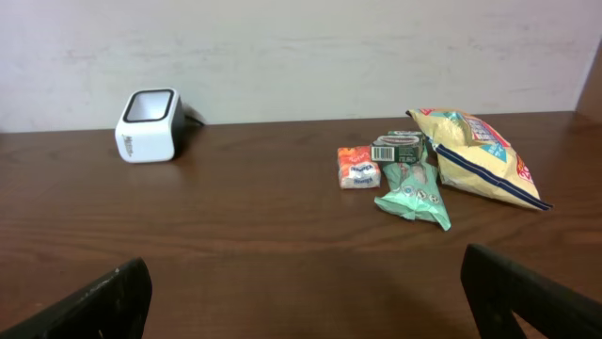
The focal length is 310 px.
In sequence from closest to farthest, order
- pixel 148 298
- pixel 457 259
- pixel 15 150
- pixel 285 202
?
pixel 148 298 < pixel 457 259 < pixel 285 202 < pixel 15 150

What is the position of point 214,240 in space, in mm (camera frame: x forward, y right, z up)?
(342, -94, -81)

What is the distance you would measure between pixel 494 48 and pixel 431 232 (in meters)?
0.410

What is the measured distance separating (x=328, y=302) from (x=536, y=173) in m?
0.365

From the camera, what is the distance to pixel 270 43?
530 mm

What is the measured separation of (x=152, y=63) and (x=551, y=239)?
24.92 inches

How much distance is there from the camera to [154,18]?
505 mm

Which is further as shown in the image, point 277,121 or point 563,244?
point 277,121

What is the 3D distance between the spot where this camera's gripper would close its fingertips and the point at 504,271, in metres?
0.056

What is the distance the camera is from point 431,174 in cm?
37.6

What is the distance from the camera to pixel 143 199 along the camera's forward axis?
1.356 ft

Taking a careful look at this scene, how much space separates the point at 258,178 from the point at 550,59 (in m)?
0.578

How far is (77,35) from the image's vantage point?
519 mm

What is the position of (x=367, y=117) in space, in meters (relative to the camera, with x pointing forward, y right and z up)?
(0.613, 0.139, 0.102)

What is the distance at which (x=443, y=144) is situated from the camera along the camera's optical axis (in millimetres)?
387

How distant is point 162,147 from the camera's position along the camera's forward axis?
467 mm

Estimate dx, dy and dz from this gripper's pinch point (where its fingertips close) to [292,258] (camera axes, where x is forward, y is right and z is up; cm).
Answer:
(22.1, -0.6, -5.9)

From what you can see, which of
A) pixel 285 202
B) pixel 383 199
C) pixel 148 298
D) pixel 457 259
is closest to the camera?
pixel 148 298

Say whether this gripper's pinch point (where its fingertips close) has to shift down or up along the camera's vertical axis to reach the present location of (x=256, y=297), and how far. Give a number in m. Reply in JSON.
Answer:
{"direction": "down", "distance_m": 0.083}

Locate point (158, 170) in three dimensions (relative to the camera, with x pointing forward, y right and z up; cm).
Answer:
(47.5, -21.8, -0.4)

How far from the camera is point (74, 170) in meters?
0.485

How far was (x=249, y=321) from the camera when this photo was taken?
0.258 meters

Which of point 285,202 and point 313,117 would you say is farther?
point 313,117

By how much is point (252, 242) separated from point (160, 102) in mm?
305

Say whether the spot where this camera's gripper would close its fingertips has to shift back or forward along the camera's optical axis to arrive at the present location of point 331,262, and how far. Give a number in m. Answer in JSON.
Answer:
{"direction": "forward", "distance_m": 0.214}

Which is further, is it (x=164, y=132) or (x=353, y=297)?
(x=164, y=132)

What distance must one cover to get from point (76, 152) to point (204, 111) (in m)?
0.235
